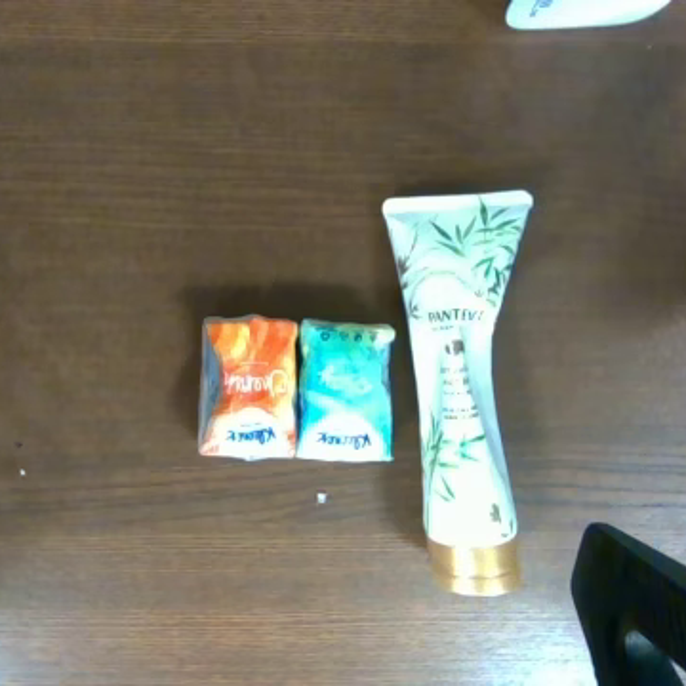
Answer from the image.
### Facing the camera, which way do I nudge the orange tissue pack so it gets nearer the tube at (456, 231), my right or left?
left

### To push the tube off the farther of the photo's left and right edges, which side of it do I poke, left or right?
right

